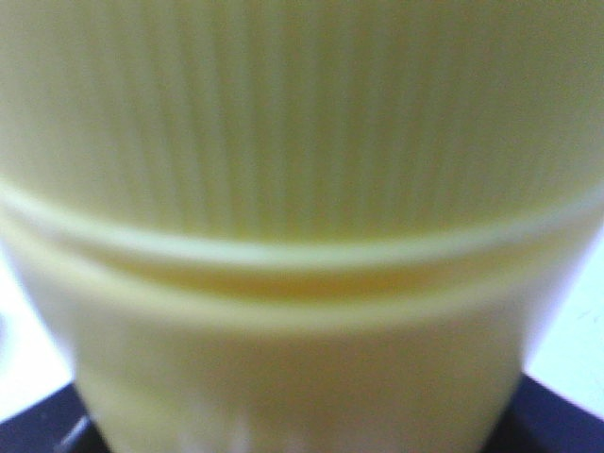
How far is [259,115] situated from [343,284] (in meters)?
0.035

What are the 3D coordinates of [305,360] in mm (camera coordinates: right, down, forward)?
(1, 24, 77)

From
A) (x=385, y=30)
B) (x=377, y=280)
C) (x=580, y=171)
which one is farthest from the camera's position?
(x=580, y=171)

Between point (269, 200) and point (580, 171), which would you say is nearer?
point (269, 200)

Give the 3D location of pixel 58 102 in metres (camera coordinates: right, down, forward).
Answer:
(-0.041, -0.019, 0.081)

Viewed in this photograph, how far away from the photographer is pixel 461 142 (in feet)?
0.264

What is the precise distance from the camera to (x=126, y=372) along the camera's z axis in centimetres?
8.4

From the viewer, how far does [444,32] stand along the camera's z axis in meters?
0.067

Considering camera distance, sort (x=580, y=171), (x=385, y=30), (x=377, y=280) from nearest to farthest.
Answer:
(x=385, y=30), (x=377, y=280), (x=580, y=171)

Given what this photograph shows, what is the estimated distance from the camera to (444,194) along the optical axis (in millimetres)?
88

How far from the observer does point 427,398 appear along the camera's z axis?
0.262 ft

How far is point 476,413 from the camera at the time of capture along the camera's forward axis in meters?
0.083

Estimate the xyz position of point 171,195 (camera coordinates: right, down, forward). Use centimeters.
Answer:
(-2.4, -0.4, 8.7)

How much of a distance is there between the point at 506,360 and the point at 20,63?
4.31 inches

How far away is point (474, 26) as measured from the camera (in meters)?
0.067

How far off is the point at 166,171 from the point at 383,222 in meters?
0.041

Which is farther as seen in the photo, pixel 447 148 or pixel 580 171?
pixel 580 171

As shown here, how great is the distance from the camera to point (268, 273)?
0.088m

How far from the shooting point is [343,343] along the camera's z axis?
0.079m

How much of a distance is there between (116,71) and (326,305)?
0.172ft

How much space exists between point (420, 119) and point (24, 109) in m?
0.071

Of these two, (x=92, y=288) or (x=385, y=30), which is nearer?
(x=385, y=30)

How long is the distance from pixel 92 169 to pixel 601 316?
22.0 cm
